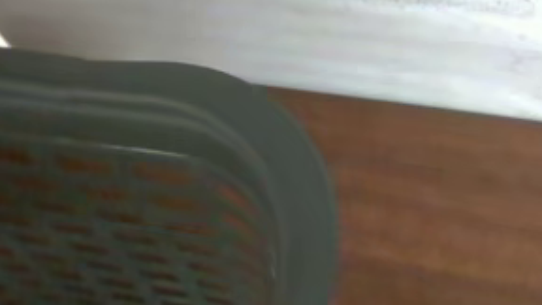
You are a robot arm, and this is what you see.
how far away is point (145, 8) from the camera in this shot
Tell me briefly.
=> Estimated at 54.1 cm.
I'd like the distance from the camera to point (270, 108). Tell me briefly.
=> Close to 21.1 cm.
How far is point (136, 10) beyond point (175, 273) as seen from the camera? Tell me briefly.
=> That's about 20.2 cm.
Give me the range from the camera to point (443, 53). Tell me briefly.
=> Somewhere near 48.5 cm.
What distance is point (83, 159) from the camera at? Tell me briefly.
=> About 25.9 cm from the camera.
I want to know how far point (185, 273) is from the camera. Tell me briefly.
=> It's about 34.1 cm away.
